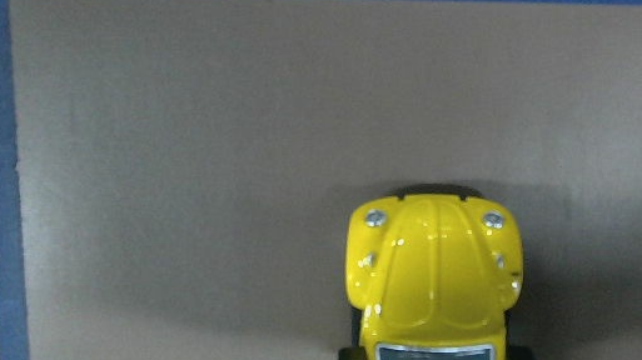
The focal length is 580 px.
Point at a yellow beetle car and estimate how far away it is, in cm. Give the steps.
Pixel: (434, 254)
Edge pixels: (359, 327), (504, 327)
Apparent size = 504 - 359 = 145 px
Real size ≈ 3.7 cm
Distance from the camera = focal length * real size / apparent size = 580 * 3.7 / 145 = 14.8 cm
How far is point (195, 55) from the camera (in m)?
0.171
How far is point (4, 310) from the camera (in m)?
0.179
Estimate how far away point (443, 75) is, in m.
0.174
